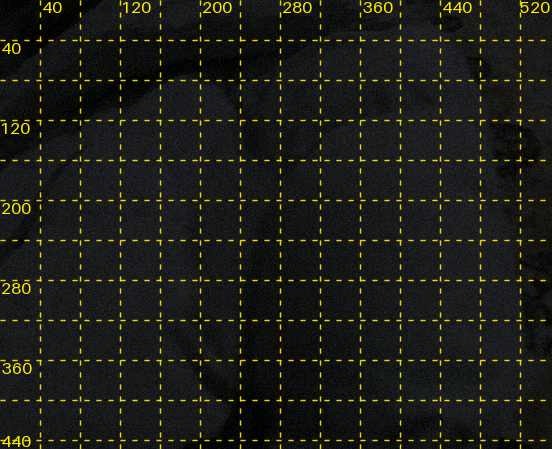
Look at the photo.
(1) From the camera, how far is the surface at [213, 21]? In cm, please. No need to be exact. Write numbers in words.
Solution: twenty-eight centimetres
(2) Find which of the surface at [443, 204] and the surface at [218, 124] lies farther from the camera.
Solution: the surface at [218, 124]
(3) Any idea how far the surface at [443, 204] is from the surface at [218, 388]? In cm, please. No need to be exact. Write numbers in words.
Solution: eight centimetres
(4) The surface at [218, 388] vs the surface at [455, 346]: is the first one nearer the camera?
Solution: no
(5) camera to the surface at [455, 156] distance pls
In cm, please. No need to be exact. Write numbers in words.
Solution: twelve centimetres
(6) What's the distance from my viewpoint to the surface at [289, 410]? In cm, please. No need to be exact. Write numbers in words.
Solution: ten centimetres
